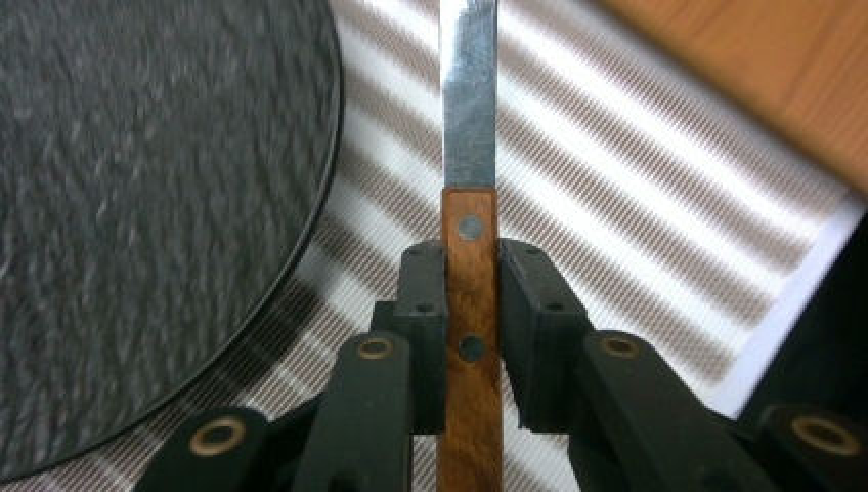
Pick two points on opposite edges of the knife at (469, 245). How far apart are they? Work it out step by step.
Real span ≈ 1.1 cm
Opposite edges: (443, 245), (496, 245)
Span in pixels = 496 - 443 = 53 px
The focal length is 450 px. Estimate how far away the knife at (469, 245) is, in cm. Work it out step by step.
Distance = focal length * real span / span in pixels = 450 * 1.1 / 53 = 9.3 cm
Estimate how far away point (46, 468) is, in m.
0.119
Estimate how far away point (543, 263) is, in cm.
9.2
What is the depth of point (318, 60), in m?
0.142
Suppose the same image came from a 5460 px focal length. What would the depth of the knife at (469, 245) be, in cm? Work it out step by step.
Distance = focal length * real span / span in pixels = 5460 * 1.1 / 53 = 113.3 cm
